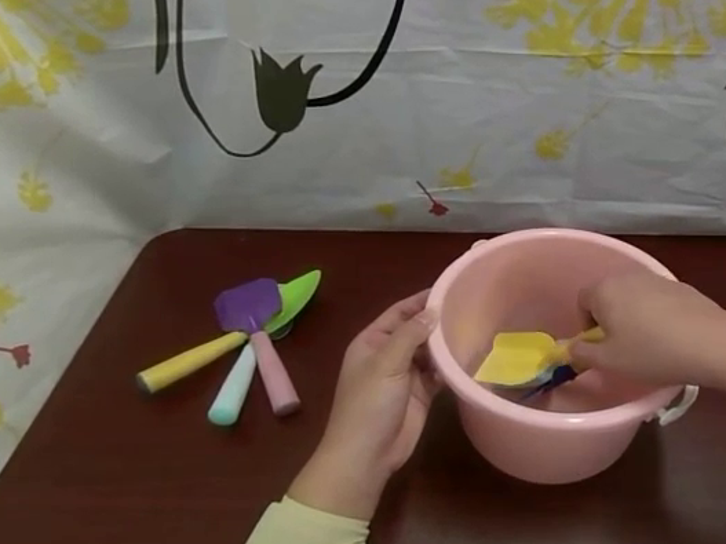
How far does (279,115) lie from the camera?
708 mm

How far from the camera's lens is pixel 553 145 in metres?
0.691

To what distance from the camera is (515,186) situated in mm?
751

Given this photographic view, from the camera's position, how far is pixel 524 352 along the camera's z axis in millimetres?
591

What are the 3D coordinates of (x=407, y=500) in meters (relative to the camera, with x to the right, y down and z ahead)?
(0.042, 0.223, 0.608)

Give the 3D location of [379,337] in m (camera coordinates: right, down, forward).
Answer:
(0.015, 0.057, 0.536)

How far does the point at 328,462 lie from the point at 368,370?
0.073 m

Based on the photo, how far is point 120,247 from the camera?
33.11 inches

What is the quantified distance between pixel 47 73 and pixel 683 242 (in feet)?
2.422

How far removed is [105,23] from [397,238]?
1.365 ft

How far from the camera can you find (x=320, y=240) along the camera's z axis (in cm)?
88.3

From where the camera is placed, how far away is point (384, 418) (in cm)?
49.3

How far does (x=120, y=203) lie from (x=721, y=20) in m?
0.681

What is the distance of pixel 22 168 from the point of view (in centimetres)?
69.8

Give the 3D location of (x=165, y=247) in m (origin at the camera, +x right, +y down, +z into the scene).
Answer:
(-0.236, -0.036, 0.897)

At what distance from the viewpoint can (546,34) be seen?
0.584 meters
